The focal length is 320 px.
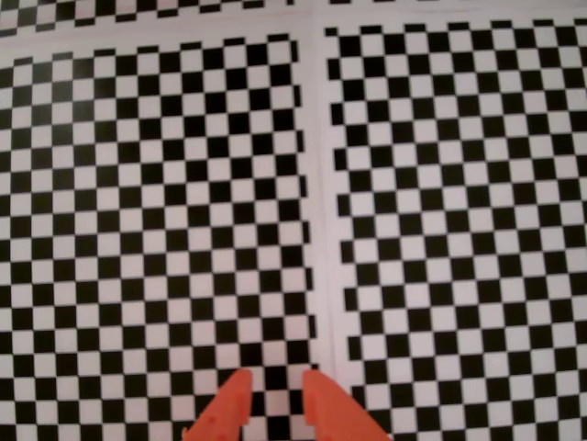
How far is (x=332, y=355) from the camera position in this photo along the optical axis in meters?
0.088

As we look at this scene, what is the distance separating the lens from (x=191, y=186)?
88 mm

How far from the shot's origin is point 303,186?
8.9cm

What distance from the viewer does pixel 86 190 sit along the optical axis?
0.289ft

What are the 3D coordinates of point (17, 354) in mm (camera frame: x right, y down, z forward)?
(-76, 36, 87)

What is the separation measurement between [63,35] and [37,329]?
0.083 m

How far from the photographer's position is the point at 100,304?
8.8 cm

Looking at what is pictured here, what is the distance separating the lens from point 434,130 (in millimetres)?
89

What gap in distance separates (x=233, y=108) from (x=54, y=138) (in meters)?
0.050

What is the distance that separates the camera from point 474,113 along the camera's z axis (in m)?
0.089

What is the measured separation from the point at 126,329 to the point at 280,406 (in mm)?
47

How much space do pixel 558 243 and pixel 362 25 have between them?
0.082 metres

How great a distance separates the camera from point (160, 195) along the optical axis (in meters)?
0.088

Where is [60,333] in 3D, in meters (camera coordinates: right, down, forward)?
(-0.064, 0.030, 0.087)

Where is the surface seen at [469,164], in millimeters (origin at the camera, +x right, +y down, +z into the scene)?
(49, -17, 89)

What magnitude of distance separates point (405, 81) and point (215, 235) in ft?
0.225

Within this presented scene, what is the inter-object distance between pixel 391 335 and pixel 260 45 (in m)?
0.089

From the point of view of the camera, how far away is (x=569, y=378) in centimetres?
8.8
